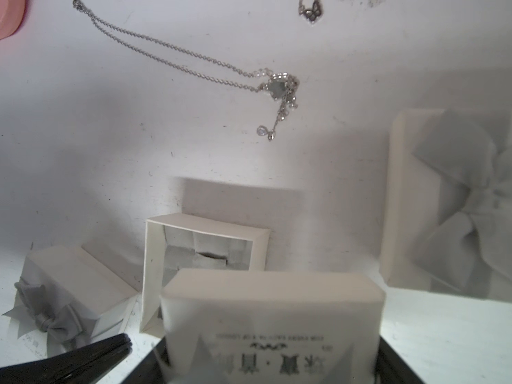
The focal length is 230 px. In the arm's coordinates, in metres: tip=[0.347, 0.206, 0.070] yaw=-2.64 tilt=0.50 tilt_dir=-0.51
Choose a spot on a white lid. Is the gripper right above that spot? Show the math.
White lid: at (272, 297)
Where the gripper would land: (274, 337)
Gap right in the image ≈ 0.005 m
Gap up in the image ≈ 0.024 m
Image right, in the arm's axes = (cos(yaw), sin(yaw)) = (cos(-2.64), sin(-2.64)) = (-0.877, -0.481)
Image up, in the arm's axes = (-sin(yaw), cos(yaw)) = (0.481, -0.877)
Move = gap right × image right + gap up × image up = 0.005 × (-0.877, -0.481) + 0.024 × (0.481, -0.877) = (0.007, -0.023) m
Target = tip + move = (0.347, 0.206) + (0.007, -0.023) = (0.354, 0.183) m
Length of the move = √(0.007² + (-0.023)²) = 0.024 m
Lined up (within 0.02 m)? 0.024 ≥ 0.02, so no
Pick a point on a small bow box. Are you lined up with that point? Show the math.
Small bow box: at (65, 286)
Where the gripper would land: (274, 337)
Gap right in the image ≈ -0.156 m
Gap up in the image ≈ -0.007 m (measured parallel to the ground, though from here the point appears above the landing spot)
Image right, in the arm's axes = (cos(yaw), sin(yaw)) = (cos(-2.64), sin(-2.64)) = (-0.877, -0.481)
Image up, in the arm's axes = (-sin(yaw), cos(yaw)) = (0.481, -0.877)
Move = gap right × image right + gap up × image up = -0.156 × (-0.877, -0.481) + (-0.007) × (0.481, -0.877) = (0.133, 0.081) m
Target = tip + move = (0.347, 0.206) + (0.133, 0.081) = (0.480, 0.287) m
Length of the move = √(0.133² + 0.081²) = 0.156 m
Lined up (within 0.02 m)? 0.156 ≥ 0.02, so no
